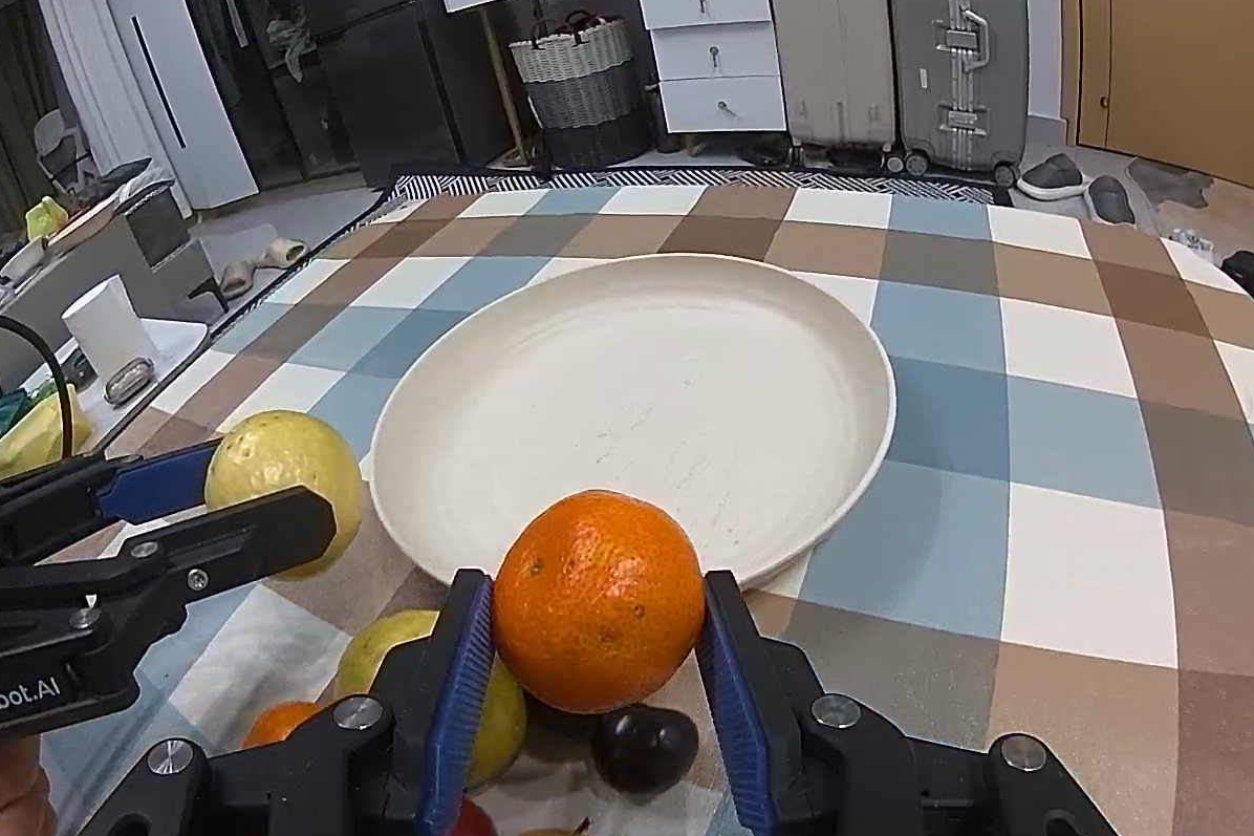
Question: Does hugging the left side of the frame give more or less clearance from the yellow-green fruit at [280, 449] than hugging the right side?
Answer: Less

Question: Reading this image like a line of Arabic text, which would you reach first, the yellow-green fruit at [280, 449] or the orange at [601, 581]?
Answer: The orange

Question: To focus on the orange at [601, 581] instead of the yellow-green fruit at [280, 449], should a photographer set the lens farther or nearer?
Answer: Nearer

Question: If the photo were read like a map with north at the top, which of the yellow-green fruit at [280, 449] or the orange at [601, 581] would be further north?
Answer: The yellow-green fruit

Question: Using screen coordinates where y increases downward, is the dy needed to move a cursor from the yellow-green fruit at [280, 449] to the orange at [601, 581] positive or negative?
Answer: Positive

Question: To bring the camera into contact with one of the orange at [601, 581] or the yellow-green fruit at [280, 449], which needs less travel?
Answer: The orange

